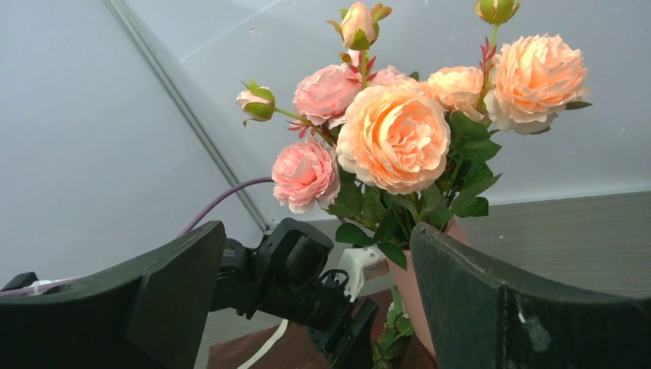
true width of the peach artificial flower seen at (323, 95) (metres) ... 0.054
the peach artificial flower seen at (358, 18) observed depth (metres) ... 0.221
